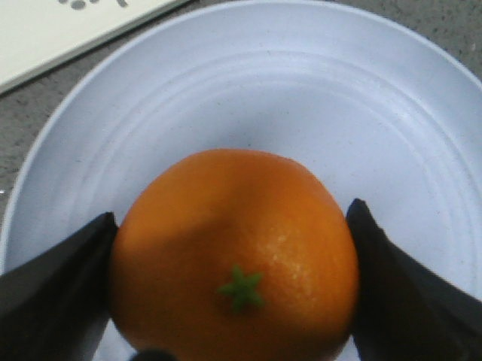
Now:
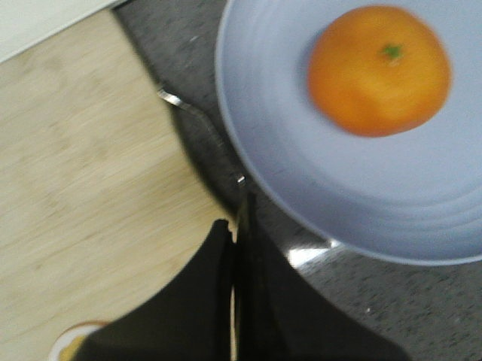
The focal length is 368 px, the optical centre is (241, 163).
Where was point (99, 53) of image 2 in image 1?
out of view
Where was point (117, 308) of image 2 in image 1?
out of view
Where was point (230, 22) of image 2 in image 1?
[20, 189]
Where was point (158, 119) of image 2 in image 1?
out of view
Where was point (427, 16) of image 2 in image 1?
[304, 155]
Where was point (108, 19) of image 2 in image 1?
out of view
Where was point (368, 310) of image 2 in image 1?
out of view
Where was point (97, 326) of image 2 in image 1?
out of view
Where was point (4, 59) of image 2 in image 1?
out of view
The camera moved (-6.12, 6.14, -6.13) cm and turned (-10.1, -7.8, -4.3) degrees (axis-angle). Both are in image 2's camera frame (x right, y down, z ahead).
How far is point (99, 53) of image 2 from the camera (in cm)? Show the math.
Match in image 1: out of view, so can't triangulate
Depth ≈ 23.8 cm
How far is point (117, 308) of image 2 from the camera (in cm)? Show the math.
Match in image 1: out of view, so can't triangulate
Depth ≈ 22.9 cm
